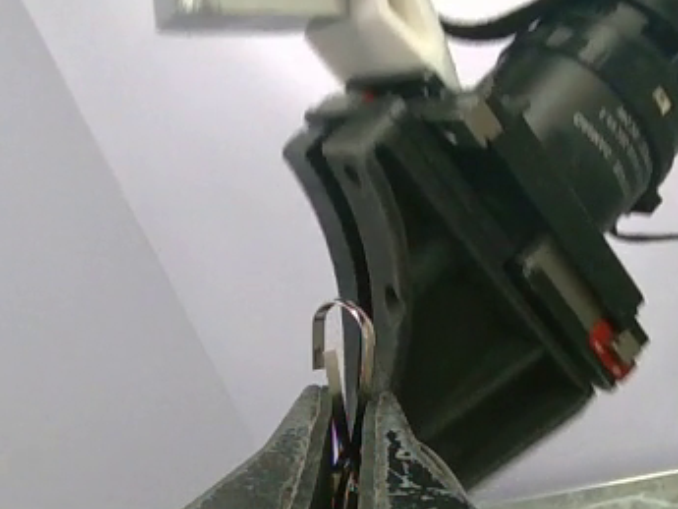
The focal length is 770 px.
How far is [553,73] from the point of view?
0.664 ft

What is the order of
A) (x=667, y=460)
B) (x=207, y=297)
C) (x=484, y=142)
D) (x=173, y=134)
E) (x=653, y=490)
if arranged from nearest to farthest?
1. (x=484, y=142)
2. (x=653, y=490)
3. (x=667, y=460)
4. (x=173, y=134)
5. (x=207, y=297)

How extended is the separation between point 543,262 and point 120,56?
2.732 ft

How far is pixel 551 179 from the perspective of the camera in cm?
18.3

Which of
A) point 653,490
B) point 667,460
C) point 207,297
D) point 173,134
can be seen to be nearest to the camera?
point 653,490

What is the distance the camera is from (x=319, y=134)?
202 millimetres

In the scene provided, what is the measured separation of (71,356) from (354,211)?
2.424 ft

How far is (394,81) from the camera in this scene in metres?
0.192

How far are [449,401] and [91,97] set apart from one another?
33.77 inches

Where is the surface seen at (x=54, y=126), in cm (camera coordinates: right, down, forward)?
(-33.3, -14.8, 93.8)

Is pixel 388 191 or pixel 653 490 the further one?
pixel 653 490

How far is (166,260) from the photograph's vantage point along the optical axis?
1002mm

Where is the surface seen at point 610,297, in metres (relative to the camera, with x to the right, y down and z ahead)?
(0.070, 0.011, 0.195)

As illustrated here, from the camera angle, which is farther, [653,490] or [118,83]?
[118,83]

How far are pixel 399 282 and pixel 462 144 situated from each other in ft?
0.117

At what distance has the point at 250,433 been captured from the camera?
1.043 m

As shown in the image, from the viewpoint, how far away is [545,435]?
210 millimetres

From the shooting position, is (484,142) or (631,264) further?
(631,264)

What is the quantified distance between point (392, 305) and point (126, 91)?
819 millimetres

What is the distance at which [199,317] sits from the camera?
1012mm

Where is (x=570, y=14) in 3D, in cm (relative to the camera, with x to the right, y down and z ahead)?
(6.4, -6.5, 21.3)

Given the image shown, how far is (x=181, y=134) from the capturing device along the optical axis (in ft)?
3.056

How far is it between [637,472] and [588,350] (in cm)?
70.0
